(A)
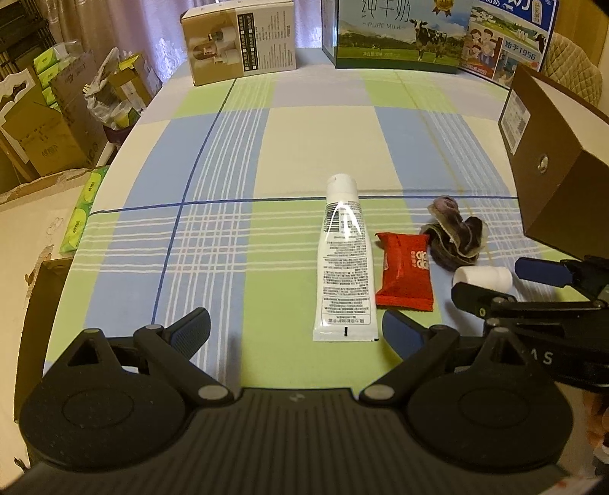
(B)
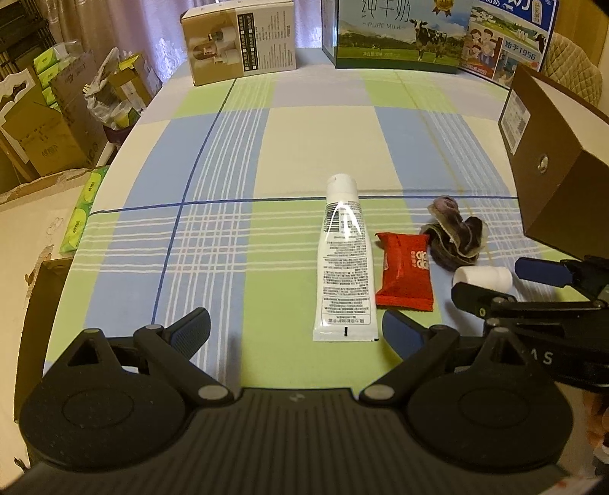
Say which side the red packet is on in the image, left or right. Right
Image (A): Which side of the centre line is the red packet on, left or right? Right
